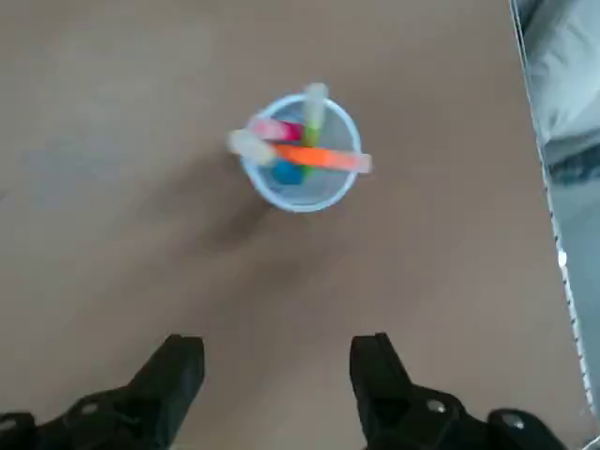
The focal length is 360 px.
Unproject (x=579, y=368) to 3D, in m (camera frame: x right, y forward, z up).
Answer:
(0.457, 0.593, -0.231)

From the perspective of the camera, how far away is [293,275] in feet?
1.330

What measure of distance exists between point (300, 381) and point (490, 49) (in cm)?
44.7

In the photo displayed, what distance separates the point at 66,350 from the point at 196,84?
0.288m

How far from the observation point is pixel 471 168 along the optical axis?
17.24 inches

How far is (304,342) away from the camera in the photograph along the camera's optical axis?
431 mm

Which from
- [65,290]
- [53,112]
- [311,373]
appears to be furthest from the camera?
[311,373]

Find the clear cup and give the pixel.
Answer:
[300,156]

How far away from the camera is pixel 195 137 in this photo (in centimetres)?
34.1

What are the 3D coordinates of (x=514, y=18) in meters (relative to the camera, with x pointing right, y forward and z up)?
(0.238, 0.404, 0.237)

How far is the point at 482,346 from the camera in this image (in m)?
0.517

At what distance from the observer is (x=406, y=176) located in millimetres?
416

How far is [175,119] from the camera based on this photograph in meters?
0.333

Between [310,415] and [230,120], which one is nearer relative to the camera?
[230,120]

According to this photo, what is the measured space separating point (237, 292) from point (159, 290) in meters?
0.079

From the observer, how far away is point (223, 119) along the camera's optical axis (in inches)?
13.57

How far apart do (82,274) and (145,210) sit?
0.085 metres

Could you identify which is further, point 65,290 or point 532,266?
point 532,266
